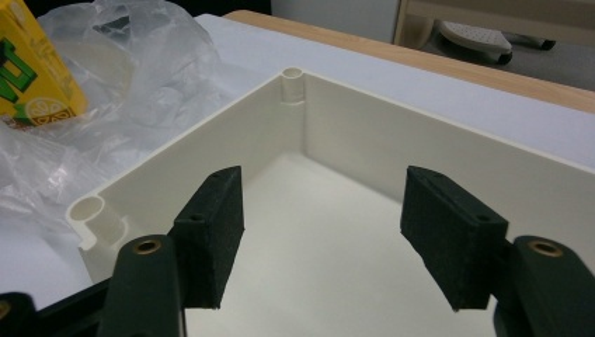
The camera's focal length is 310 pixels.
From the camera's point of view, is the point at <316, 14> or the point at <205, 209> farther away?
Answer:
The point at <316, 14>
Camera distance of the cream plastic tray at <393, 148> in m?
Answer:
0.228m
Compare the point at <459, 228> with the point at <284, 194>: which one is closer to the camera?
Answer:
The point at <459, 228>
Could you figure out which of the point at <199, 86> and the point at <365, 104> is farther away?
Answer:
The point at <199, 86>
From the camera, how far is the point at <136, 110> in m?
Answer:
0.314m
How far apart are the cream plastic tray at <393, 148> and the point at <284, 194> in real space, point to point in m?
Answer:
0.096m
